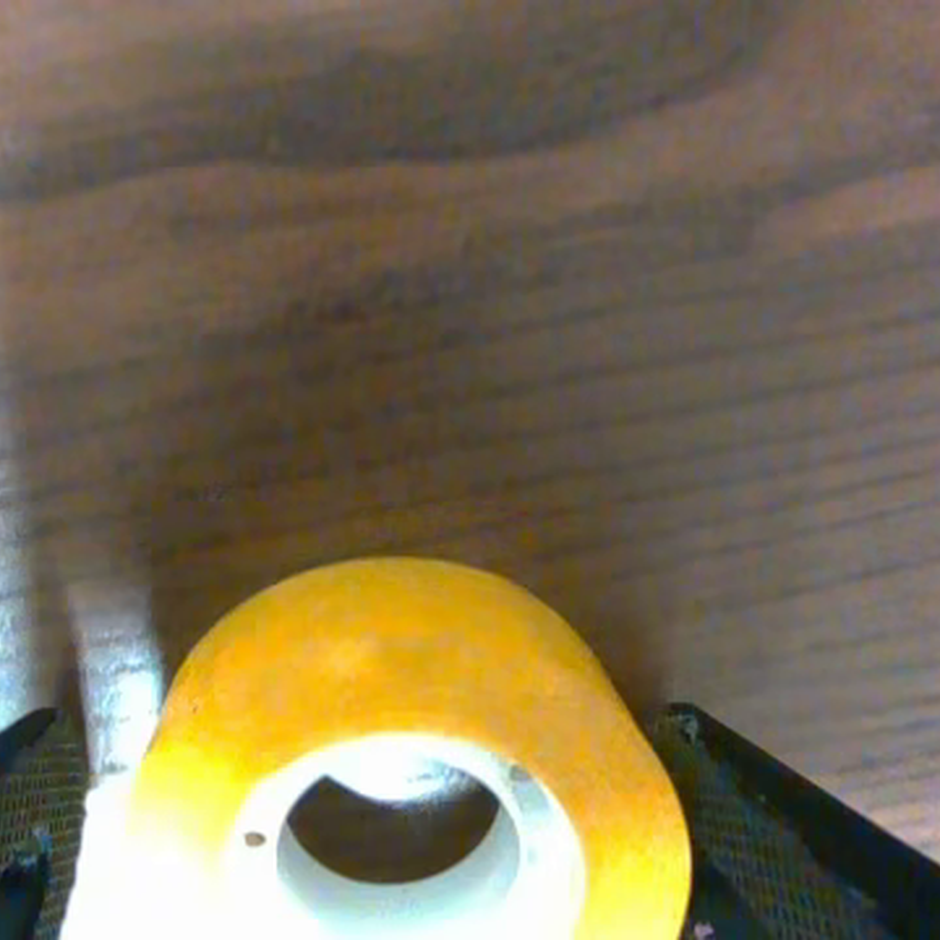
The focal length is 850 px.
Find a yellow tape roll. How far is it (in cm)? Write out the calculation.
Pixel: (403, 654)
Opposite edges: (153, 746), (651, 750)
Apparent span = √((651 − 153)² + (750 − 746)²) = 498 px
True span ≈ 4.7 cm
Depth = focal length × true span / apparent span = 850 × 4.7 / 498 = 8.0 cm
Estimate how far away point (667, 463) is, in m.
0.091
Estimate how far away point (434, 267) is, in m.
0.085
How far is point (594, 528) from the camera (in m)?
0.092
